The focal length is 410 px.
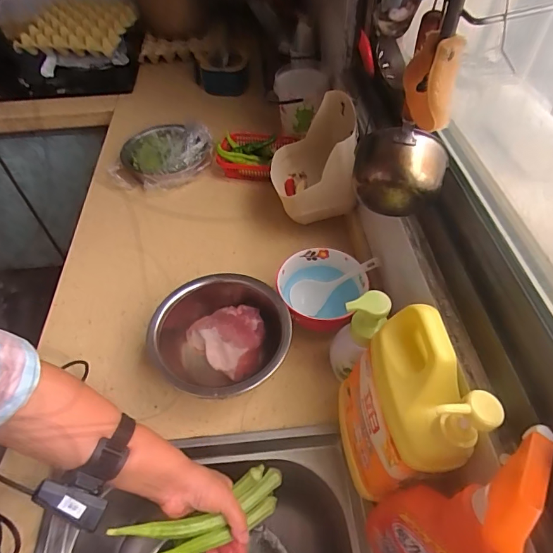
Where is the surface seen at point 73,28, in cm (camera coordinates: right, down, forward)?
(-64.7, -79.2, 129.8)

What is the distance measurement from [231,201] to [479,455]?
2.431 ft

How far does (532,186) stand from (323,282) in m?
0.33

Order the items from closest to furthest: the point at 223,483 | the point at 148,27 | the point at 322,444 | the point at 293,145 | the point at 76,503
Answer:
the point at 76,503 → the point at 223,483 → the point at 322,444 → the point at 293,145 → the point at 148,27

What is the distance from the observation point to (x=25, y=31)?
1.28 meters

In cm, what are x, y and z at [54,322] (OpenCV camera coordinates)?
(-37.6, 7.8, 68.9)

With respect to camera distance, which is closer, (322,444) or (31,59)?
(322,444)

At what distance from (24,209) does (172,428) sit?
4.216 feet

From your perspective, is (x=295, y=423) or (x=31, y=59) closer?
(x=295, y=423)

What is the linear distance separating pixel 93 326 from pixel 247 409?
0.31 metres

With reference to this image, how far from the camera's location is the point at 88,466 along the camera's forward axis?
0.42m

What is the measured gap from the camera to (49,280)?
1784 mm

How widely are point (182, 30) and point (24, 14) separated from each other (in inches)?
20.53

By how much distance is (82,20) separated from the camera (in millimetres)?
1316

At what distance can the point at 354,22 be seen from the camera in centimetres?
88.1

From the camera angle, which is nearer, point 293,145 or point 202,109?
point 293,145

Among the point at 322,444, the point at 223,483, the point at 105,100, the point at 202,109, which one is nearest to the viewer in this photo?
the point at 223,483

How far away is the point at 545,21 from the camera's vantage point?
0.59 metres

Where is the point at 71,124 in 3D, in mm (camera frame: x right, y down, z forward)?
(-669, -496, 1326)

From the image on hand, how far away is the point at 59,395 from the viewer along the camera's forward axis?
1.381ft

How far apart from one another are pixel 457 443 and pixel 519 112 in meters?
0.56

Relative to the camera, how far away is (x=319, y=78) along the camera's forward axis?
0.99m

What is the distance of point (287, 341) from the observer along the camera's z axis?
0.56 metres
